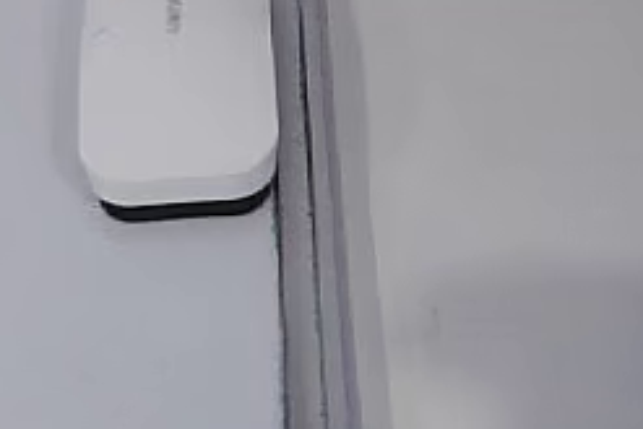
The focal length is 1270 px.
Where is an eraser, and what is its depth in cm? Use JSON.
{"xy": [178, 61], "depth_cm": 39.9}
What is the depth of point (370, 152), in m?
0.425
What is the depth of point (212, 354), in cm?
37.2
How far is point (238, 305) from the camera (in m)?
0.381
